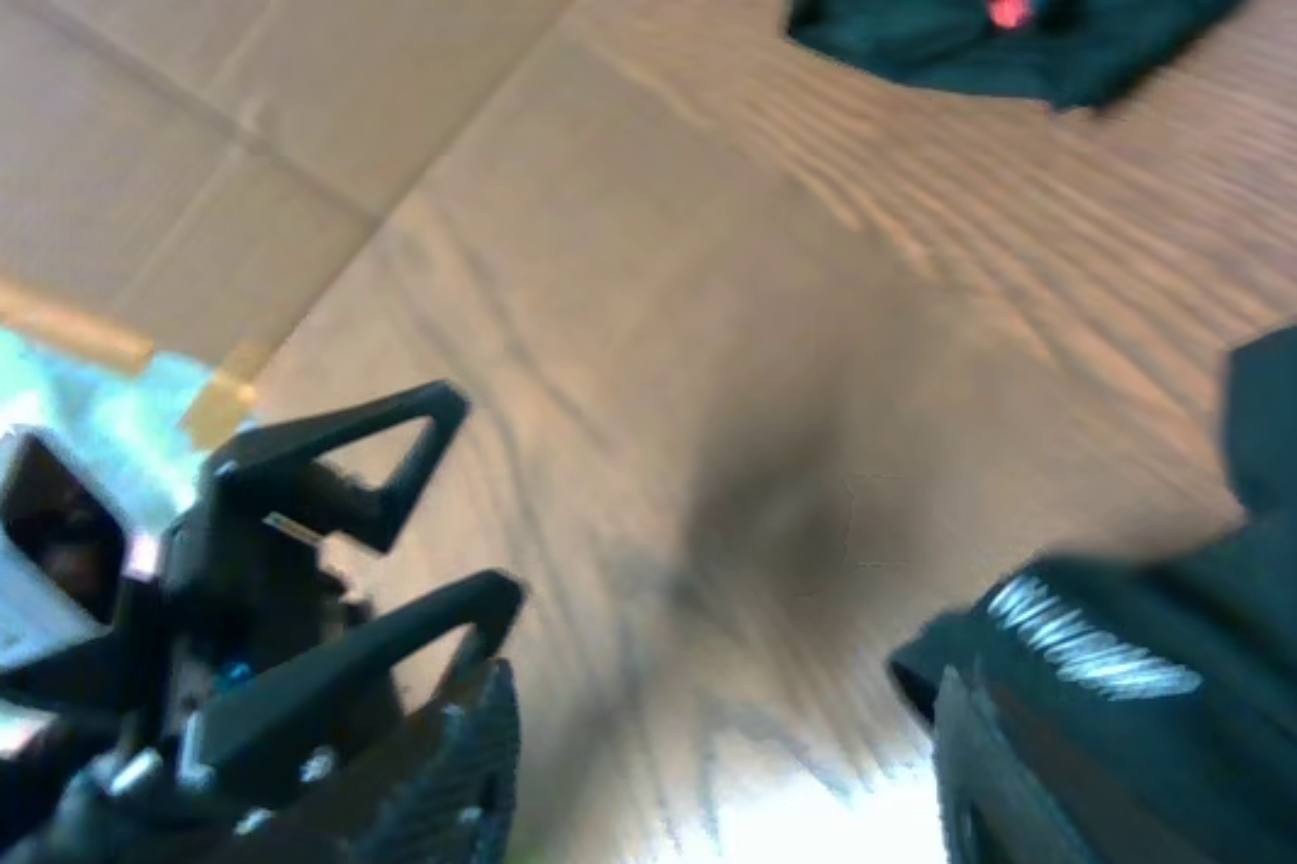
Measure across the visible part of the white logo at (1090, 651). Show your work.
True size ≈ 1.9 cm
Edges: (1072, 682), (1102, 632)
Size in the image = √((1102 - 1072)² + (682 - 632)²) = 58 px
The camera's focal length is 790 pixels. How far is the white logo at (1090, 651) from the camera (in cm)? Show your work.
Depth = focal length × true size / size in the image = 790 × 1.9 / 58 = 25.9 cm
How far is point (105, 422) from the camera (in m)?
0.733
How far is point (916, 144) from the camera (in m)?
0.420
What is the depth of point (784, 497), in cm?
38.0
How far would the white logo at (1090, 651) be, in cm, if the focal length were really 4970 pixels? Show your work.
Depth = focal length × true size / size in the image = 4970 × 1.9 / 58 = 162.8 cm
